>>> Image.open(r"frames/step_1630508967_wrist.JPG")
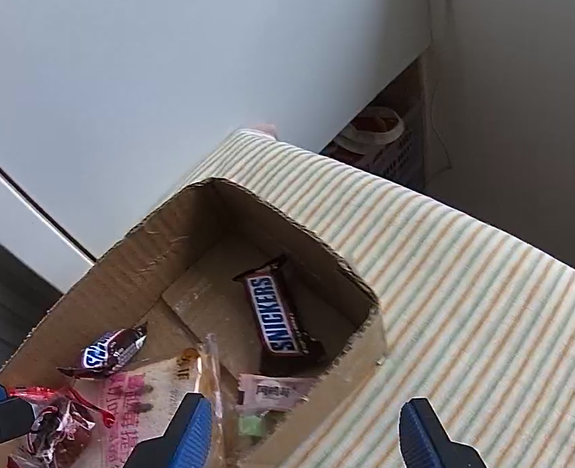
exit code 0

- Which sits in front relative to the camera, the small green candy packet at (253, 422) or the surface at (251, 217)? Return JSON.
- {"estimate": "small green candy packet at (253, 422)"}
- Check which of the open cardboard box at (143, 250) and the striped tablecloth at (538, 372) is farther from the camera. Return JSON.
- {"estimate": "open cardboard box"}
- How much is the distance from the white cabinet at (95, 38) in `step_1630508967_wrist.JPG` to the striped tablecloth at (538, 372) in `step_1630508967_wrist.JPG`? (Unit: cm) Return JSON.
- {"estimate_cm": 38.6}
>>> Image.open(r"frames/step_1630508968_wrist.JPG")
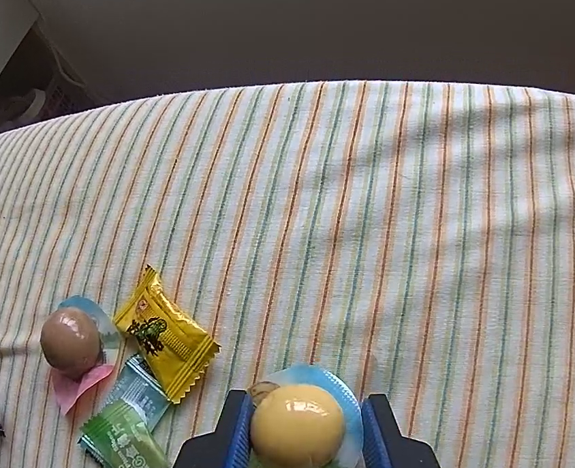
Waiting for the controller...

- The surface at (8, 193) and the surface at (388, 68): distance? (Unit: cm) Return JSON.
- {"estimate_cm": 62.8}
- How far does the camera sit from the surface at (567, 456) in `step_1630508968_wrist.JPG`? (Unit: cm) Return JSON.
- {"estimate_cm": 10.4}
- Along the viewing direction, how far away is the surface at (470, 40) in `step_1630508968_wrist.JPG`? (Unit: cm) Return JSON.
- {"estimate_cm": 57.8}
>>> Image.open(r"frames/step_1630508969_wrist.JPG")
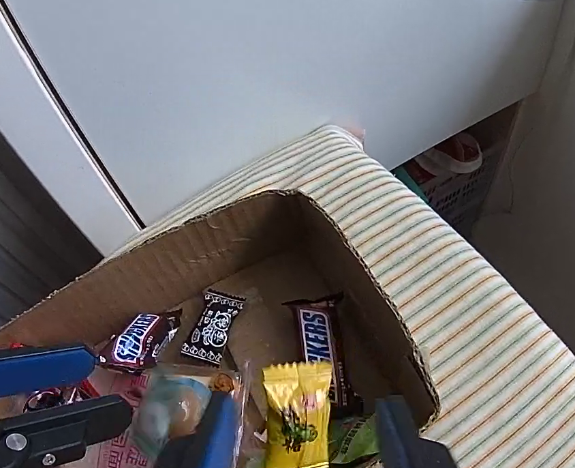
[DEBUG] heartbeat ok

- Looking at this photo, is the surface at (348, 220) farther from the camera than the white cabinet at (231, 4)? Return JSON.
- {"estimate": true}
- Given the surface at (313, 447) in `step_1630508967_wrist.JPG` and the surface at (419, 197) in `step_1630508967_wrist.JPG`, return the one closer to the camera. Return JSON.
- {"estimate": "surface at (313, 447) in `step_1630508967_wrist.JPG`"}
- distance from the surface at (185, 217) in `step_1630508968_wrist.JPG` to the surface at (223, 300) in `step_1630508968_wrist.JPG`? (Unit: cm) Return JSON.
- {"estimate_cm": 4.1}
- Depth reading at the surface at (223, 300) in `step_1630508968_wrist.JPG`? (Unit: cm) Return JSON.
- {"estimate_cm": 15.3}
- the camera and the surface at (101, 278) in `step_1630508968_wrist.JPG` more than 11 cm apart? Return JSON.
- {"estimate": true}
